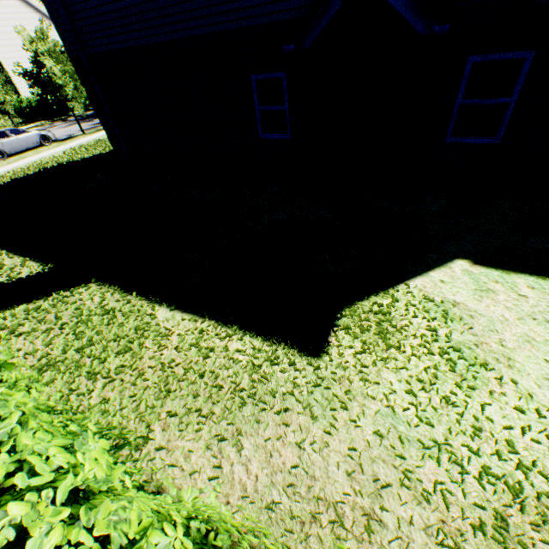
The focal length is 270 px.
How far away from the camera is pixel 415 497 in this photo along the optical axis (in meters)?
2.61

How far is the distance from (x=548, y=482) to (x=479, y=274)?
294 centimetres

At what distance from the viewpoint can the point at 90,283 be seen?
5.82 metres

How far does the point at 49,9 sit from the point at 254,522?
15.5 metres

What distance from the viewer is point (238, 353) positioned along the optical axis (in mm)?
3996

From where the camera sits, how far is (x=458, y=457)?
2.81 m

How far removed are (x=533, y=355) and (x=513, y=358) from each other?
26 cm

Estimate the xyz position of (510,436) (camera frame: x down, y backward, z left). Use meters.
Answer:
(1.71, -2.90, -2.49)

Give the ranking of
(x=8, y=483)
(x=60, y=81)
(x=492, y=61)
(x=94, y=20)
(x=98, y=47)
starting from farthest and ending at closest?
(x=60, y=81) > (x=98, y=47) > (x=94, y=20) > (x=492, y=61) > (x=8, y=483)

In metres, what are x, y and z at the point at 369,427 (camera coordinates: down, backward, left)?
(1.74, -3.11, -1.08)

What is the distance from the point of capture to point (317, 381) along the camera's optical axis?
3588mm

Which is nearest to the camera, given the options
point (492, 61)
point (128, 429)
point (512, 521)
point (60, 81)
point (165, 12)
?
point (512, 521)

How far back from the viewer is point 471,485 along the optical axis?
8.66 feet

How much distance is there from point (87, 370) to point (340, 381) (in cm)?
369

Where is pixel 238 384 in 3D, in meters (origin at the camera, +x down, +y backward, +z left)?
(1.46, -3.64, 0.47)

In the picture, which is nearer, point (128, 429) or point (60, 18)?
point (128, 429)

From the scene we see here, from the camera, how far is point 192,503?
2498mm

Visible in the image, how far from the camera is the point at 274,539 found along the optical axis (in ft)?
8.23

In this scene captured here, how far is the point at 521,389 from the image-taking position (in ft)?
10.6

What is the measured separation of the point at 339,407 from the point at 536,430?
2.04m

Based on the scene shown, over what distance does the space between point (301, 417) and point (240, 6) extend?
8.80 meters

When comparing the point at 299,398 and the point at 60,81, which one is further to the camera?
the point at 60,81

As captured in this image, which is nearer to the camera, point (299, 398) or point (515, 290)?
point (299, 398)
